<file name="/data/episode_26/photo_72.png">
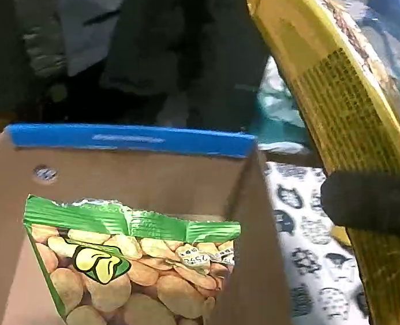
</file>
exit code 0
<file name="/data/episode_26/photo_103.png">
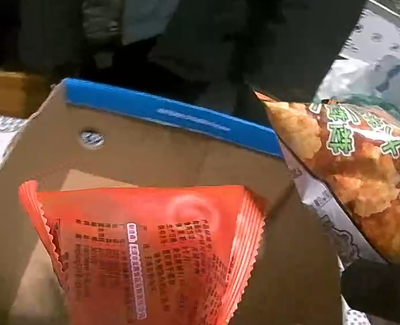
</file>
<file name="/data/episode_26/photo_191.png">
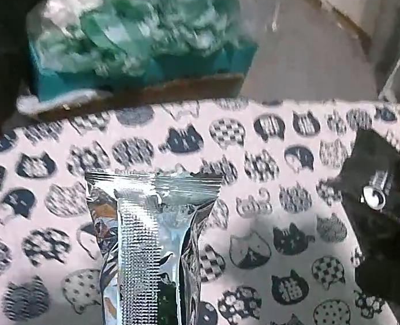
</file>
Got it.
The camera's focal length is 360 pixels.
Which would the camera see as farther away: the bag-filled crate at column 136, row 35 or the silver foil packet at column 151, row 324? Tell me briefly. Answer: Looks like the bag-filled crate.
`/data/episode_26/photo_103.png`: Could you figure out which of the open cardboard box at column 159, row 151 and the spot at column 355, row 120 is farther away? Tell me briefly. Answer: Probably the open cardboard box at column 159, row 151.
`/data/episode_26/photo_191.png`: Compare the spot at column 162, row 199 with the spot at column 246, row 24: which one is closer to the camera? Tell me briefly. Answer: It's the spot at column 162, row 199.
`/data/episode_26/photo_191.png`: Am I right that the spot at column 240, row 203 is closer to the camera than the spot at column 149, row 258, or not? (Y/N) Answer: N.
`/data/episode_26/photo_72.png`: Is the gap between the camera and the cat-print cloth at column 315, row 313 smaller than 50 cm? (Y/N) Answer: Y.
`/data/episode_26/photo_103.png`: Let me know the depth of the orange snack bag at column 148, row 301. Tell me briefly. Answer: Approximately 9.7 cm.
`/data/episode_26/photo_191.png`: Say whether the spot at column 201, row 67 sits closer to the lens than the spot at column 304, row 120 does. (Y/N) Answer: N.
